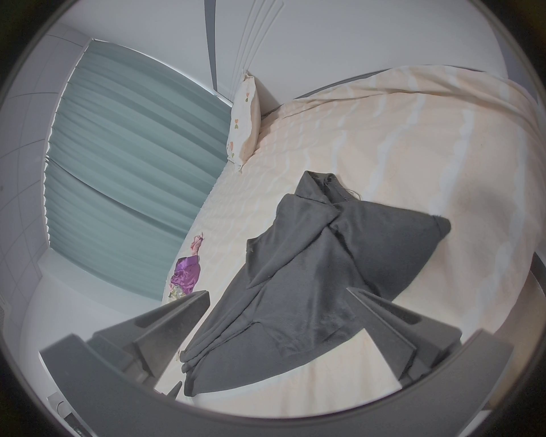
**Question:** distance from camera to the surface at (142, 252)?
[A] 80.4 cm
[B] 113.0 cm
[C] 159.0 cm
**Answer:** C

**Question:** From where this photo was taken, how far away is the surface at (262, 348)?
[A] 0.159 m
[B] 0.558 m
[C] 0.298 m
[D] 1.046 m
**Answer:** A

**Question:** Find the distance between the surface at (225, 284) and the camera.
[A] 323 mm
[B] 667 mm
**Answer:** A

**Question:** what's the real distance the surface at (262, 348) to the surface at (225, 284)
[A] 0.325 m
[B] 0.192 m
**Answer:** B

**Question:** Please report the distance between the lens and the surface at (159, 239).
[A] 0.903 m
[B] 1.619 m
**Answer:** B

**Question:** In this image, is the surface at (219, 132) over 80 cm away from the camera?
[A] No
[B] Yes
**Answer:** B

